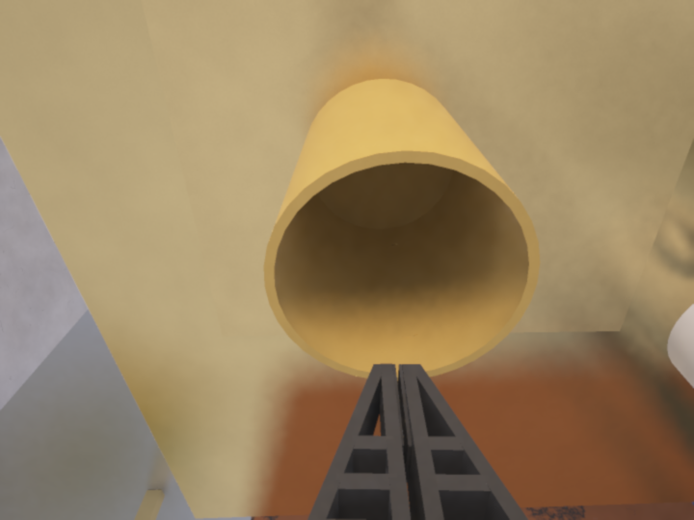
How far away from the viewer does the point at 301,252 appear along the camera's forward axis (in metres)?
0.17

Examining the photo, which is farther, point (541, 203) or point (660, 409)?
point (660, 409)

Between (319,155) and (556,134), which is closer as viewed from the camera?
(319,155)

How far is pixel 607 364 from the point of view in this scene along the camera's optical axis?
0.29 metres

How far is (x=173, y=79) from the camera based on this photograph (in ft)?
0.66

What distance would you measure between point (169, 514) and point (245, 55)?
6.453ft

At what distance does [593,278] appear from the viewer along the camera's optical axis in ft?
0.84

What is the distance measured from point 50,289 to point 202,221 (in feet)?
1.87

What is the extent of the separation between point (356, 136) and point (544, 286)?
0.18m

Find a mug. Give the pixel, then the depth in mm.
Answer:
(397,238), 224 mm

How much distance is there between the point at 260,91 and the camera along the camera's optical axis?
20.4 cm

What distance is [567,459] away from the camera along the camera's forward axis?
1.141 ft

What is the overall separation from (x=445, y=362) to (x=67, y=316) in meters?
0.74

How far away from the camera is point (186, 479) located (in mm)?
372

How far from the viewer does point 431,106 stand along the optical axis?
16.4 cm

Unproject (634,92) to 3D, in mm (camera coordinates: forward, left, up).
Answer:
(201, -134, 78)

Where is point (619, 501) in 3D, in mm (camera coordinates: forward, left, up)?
(377, -238, -211)
